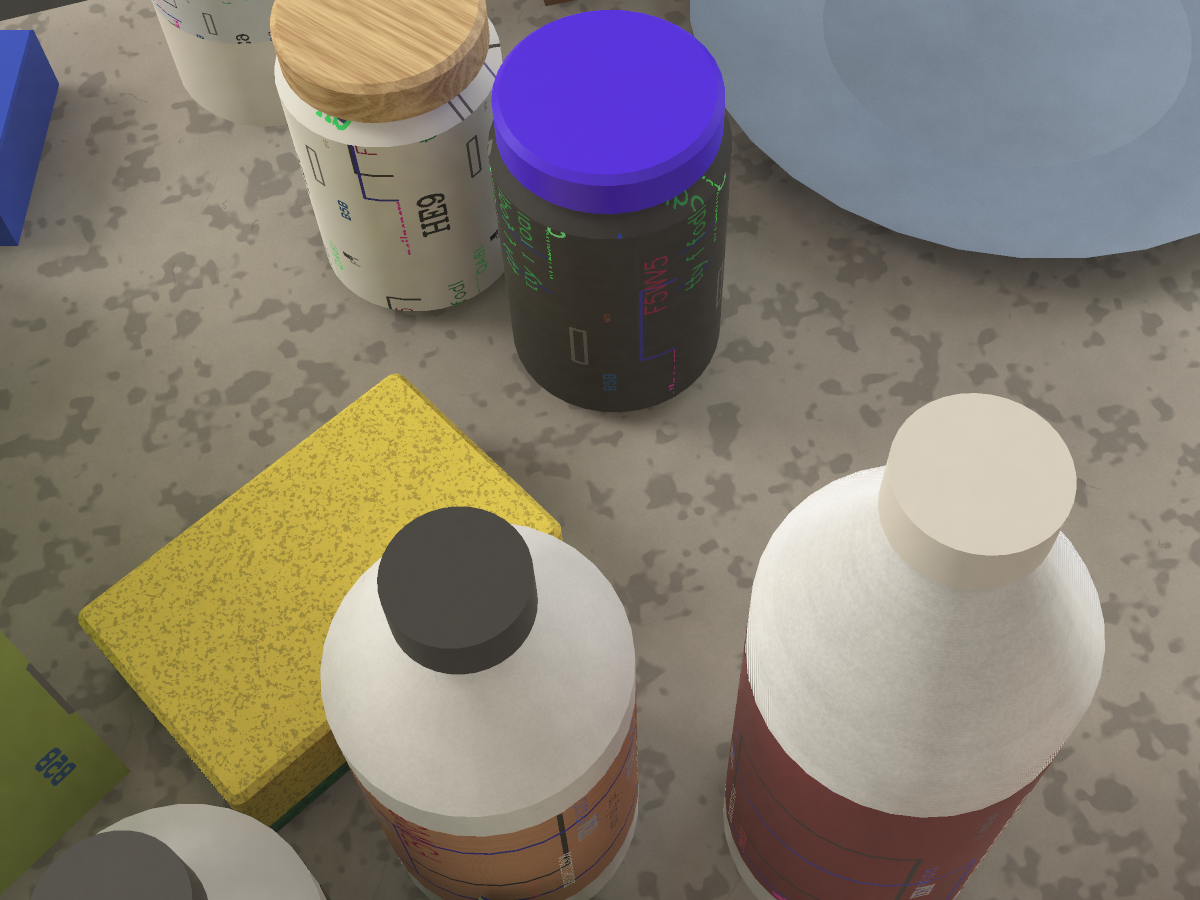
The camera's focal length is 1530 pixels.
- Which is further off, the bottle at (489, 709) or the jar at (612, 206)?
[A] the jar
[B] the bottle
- [A]
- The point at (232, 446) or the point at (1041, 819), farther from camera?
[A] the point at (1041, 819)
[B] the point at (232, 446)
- [B]
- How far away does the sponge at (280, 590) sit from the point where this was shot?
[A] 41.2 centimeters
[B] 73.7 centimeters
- [A]
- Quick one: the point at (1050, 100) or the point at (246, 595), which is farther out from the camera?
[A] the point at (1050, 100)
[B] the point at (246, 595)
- [A]
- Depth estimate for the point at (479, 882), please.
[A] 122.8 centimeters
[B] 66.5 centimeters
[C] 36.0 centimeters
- [C]
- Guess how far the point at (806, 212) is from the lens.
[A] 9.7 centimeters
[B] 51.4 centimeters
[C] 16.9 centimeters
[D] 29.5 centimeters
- [B]
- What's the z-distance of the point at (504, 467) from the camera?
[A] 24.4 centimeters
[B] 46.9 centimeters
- [B]
